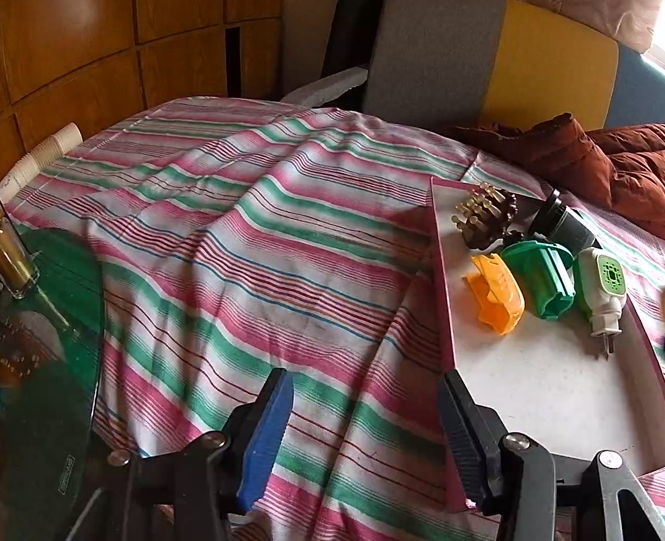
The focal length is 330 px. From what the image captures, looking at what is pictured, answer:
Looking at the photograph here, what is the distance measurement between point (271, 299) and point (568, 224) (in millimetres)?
288

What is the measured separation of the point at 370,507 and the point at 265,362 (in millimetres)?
113

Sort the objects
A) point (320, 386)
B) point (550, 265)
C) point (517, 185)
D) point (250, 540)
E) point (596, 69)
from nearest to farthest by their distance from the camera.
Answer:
point (250, 540) < point (320, 386) < point (550, 265) < point (517, 185) < point (596, 69)

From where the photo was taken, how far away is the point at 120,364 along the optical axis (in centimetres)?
19.5

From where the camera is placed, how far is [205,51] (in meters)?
0.875

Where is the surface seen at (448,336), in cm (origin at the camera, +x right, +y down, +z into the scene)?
(7.0, 4.0, 19.1)

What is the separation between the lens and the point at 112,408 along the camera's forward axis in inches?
7.07

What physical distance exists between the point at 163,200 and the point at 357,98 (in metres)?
0.864

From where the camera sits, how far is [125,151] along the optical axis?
47.7 cm

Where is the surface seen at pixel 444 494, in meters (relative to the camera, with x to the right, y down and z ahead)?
(0.059, 0.124, 0.145)

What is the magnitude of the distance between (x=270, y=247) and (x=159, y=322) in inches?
4.67

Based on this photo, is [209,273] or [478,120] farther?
[478,120]

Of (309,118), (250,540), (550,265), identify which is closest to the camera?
(250,540)

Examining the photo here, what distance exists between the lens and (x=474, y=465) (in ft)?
0.204

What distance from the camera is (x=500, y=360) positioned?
0.205m

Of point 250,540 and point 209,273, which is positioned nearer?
point 250,540

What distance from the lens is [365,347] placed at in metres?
0.218

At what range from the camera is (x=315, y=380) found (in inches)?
7.74

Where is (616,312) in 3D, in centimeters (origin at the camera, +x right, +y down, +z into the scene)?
(23.3, 3.2, 19.9)

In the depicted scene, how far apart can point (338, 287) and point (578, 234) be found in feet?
0.802

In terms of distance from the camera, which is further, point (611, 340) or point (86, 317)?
point (86, 317)

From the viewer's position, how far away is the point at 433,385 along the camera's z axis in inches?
7.73

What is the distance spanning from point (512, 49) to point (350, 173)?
794 mm
